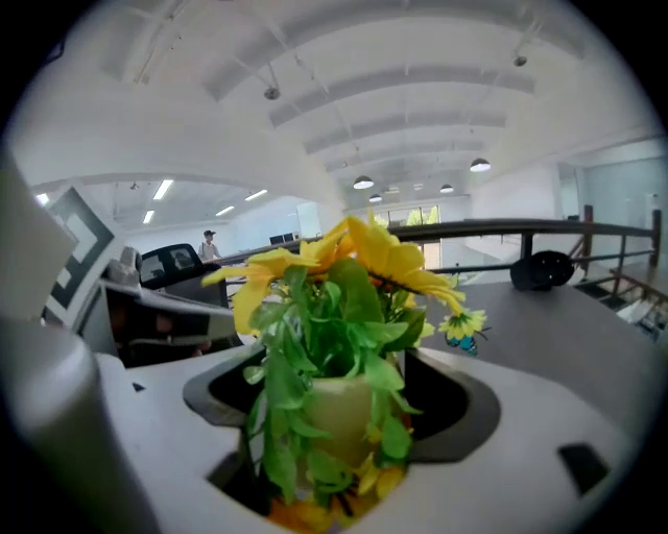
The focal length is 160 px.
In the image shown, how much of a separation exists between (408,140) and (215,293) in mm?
5415

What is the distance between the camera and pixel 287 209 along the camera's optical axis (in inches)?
213.44

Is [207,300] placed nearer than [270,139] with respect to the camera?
Yes

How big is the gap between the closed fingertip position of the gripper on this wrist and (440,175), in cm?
721.8

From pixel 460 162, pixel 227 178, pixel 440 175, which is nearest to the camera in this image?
pixel 227 178

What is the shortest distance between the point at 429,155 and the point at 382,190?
2.288 m

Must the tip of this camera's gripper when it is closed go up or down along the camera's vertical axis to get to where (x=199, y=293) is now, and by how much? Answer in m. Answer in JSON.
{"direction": "down", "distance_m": 0.065}

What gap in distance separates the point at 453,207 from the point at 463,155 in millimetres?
2336

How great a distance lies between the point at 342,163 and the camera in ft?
14.953

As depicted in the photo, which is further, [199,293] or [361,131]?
[361,131]

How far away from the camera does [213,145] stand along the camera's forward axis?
1580mm

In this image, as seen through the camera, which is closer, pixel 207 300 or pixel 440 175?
pixel 207 300

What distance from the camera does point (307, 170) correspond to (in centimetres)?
401.5

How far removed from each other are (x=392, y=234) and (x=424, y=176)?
6.376 m

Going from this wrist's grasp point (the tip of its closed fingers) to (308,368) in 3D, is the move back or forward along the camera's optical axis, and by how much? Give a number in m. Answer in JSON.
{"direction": "back", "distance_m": 0.025}

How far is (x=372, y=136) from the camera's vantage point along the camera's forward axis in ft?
10.931

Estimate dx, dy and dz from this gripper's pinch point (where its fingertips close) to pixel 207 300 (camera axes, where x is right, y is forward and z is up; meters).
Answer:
(-0.620, 0.541, -0.102)

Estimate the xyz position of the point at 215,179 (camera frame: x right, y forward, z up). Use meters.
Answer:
(-1.711, 1.776, 1.296)

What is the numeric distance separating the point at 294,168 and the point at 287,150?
0.472 m

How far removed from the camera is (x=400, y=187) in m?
5.701

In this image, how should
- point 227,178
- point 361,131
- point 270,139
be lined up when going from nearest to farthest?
point 227,178
point 270,139
point 361,131

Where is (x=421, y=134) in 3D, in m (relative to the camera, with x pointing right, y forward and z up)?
(2.351, 3.149, 3.667)

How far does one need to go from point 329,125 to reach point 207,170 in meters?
2.979

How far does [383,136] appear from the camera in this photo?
3352 mm

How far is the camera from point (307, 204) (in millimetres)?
5363

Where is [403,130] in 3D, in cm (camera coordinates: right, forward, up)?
(179.3, 309.9, 359.4)

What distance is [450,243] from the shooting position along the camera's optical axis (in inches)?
228.71
